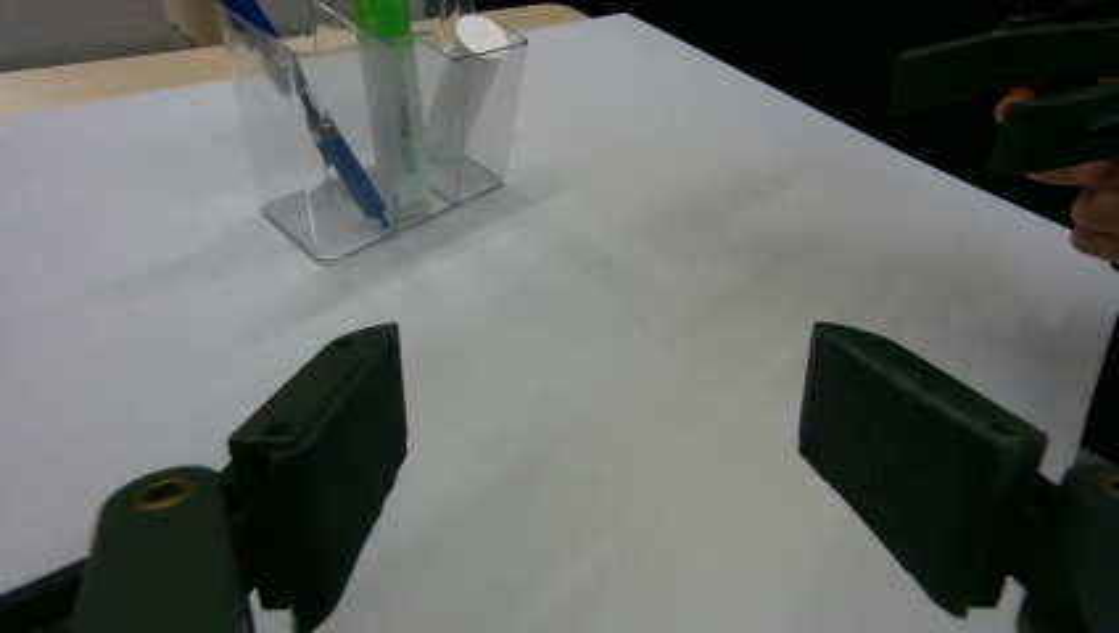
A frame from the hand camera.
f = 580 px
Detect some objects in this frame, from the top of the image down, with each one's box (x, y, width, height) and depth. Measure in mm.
blue pen: [222, 0, 169, 229]; 232 mm
green marker: [354, 0, 79, 224]; 259 mm
clear plastic pen holder: [219, 3, 306, 261]; 242 mm

